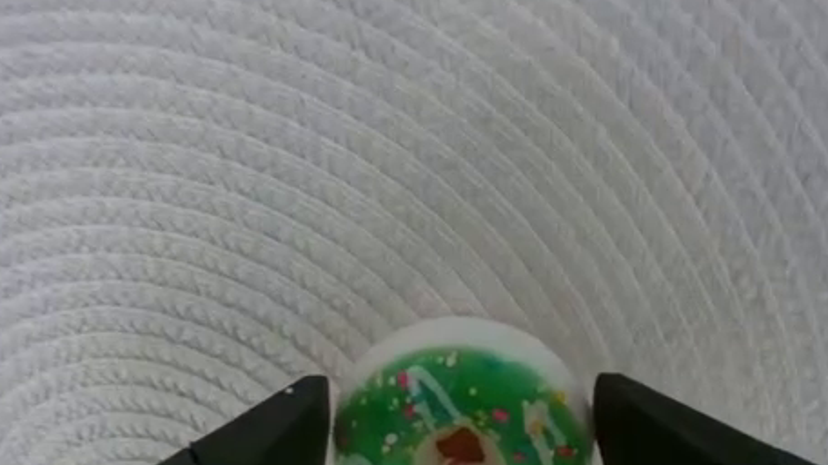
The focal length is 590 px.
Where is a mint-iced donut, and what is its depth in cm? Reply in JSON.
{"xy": [463, 440], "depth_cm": 9.7}
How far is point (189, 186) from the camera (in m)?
0.11
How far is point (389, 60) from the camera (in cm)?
10.0
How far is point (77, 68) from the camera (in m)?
0.10
